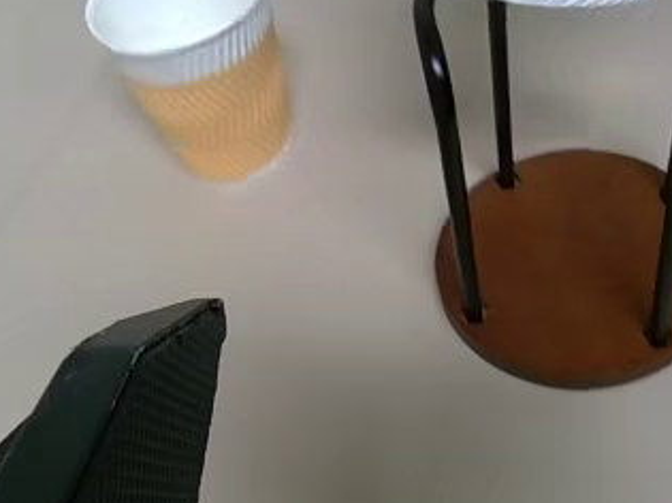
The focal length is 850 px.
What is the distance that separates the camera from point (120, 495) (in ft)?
0.236

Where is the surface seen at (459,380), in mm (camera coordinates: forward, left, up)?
(290, -43, -45)

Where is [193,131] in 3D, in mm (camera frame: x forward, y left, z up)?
(344, 57, 49)

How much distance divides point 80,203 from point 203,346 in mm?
305

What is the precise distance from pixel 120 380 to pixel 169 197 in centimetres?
30.7

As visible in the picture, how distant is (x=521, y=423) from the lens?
27.6 centimetres

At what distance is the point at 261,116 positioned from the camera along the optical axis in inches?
13.93

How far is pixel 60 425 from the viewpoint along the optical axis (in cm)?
7.1

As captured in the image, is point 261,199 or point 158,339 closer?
point 158,339

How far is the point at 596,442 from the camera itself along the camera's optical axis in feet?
0.875

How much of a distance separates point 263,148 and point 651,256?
6.59 inches

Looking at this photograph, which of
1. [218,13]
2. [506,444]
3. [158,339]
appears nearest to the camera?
[158,339]

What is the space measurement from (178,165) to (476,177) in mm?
136

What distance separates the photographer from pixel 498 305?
295mm

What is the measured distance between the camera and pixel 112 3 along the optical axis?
34.1 cm

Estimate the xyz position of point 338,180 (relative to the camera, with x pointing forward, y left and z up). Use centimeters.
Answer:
(35.9, -0.1, 3.0)

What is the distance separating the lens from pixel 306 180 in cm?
36.4

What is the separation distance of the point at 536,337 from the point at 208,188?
16.4 cm

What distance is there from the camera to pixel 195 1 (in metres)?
0.356

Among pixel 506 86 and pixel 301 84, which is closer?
pixel 506 86

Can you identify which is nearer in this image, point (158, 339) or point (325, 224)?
point (158, 339)

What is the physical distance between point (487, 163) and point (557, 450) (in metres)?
0.128

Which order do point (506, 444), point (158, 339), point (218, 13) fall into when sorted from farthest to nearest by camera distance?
point (218, 13) > point (506, 444) > point (158, 339)
